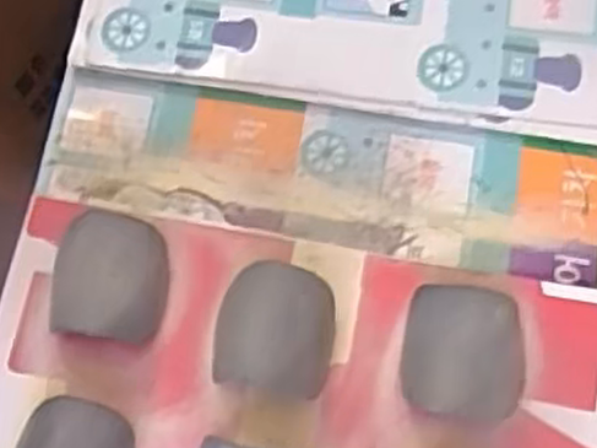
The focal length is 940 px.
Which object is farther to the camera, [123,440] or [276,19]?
[276,19]

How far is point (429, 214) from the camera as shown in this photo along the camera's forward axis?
72.5 centimetres

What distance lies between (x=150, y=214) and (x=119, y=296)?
89 millimetres

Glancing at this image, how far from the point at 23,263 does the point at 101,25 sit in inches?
8.19

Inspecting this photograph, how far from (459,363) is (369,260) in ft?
0.377

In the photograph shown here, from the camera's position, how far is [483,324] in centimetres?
64.7

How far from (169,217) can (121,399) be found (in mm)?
144

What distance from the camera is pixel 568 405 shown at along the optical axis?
2.216ft

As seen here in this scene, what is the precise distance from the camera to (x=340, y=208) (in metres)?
0.729

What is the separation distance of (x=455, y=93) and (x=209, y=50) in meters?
0.202

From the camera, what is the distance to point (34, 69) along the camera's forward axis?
4.037 feet

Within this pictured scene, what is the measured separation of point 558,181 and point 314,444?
10.92 inches

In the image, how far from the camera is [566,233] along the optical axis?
28.37 inches

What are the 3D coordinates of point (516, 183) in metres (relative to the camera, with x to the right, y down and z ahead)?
(0.170, -0.031, 0.736)

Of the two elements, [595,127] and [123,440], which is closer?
[123,440]

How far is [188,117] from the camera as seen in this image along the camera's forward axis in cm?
76.1

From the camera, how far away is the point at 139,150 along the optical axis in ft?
2.458

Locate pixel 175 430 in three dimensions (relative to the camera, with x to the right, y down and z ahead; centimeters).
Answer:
(-9.1, 15.2, 68.4)

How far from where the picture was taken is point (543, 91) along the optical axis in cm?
75.3

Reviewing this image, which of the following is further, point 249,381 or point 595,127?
point 595,127

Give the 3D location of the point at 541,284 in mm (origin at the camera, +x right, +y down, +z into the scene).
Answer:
(180, 45, 699)
